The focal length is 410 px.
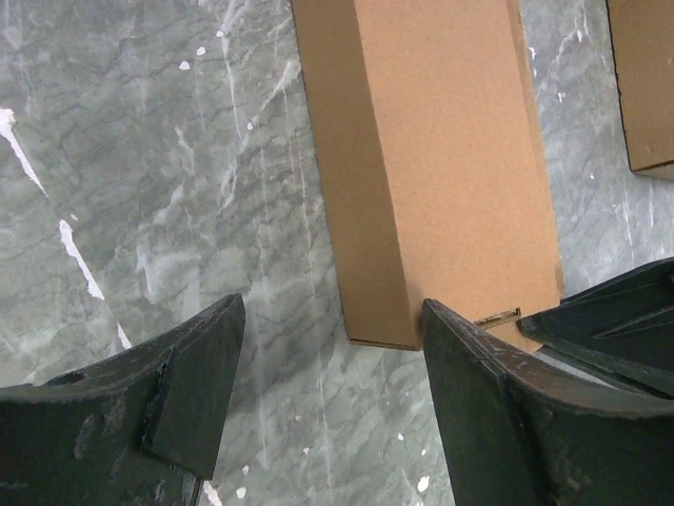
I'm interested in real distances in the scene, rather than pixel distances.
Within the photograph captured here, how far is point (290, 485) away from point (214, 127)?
156mm

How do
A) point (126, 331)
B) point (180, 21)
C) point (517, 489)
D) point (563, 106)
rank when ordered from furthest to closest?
point (563, 106) > point (180, 21) > point (126, 331) > point (517, 489)

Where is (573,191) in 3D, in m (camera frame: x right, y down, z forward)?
(0.180, -0.049, 0.309)

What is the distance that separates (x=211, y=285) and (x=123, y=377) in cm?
9.2

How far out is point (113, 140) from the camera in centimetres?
15.5

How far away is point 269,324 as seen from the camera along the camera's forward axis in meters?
0.178

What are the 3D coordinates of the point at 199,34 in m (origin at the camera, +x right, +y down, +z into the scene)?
(-0.059, -0.096, 0.177)

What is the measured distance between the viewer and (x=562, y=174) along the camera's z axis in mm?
305

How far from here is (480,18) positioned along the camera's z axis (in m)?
0.187

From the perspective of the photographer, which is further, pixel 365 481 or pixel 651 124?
pixel 651 124

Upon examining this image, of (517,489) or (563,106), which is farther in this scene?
(563,106)

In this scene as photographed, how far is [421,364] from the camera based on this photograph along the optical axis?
217 millimetres

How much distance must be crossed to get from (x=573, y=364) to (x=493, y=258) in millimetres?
85

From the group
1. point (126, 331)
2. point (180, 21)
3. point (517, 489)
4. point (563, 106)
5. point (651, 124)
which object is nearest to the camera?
point (517, 489)

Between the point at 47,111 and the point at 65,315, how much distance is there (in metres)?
0.073

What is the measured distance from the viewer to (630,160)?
1.178 feet

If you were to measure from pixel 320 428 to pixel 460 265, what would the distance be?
0.095 meters

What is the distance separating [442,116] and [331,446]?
0.152 metres

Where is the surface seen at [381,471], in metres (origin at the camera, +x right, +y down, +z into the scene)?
(0.022, 0.104, 0.197)

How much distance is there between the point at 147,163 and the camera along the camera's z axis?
6.31 inches

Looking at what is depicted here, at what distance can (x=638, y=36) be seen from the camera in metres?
0.351

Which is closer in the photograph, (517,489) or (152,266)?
(517,489)

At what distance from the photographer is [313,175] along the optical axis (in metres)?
0.197
